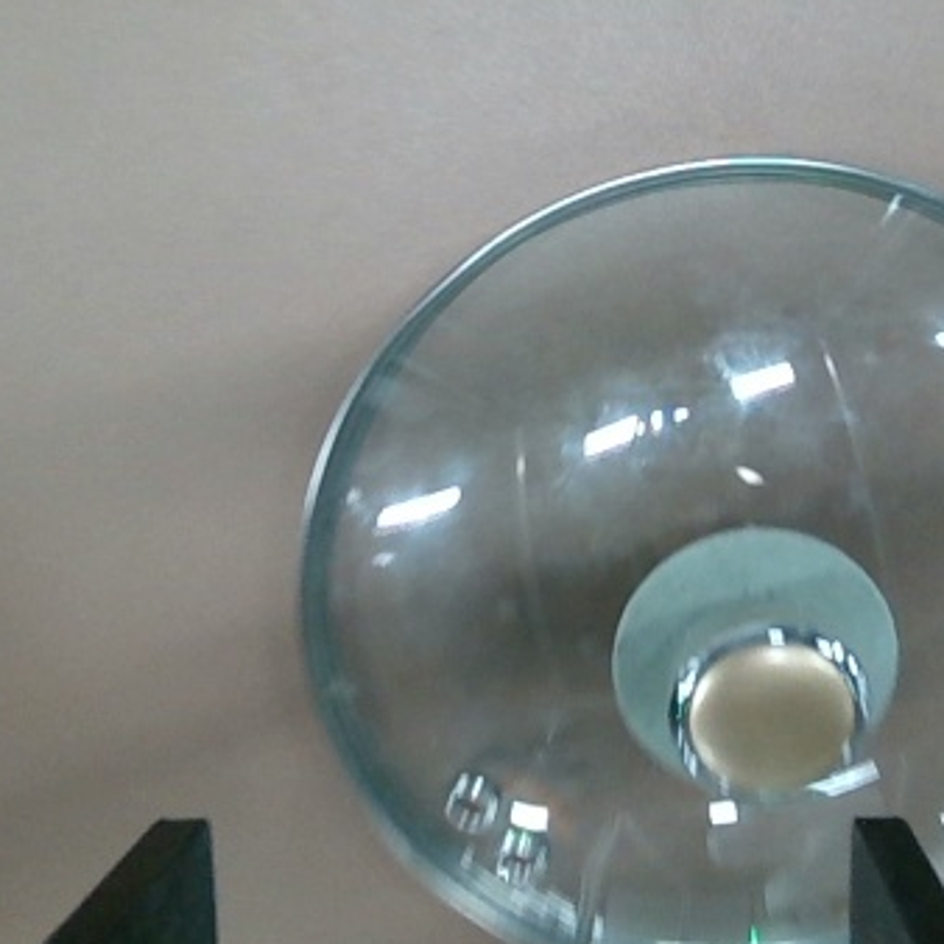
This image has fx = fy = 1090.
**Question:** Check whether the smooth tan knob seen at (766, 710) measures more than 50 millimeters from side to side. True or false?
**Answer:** False

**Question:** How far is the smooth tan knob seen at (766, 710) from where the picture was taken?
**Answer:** Estimated at 23.8 centimeters.

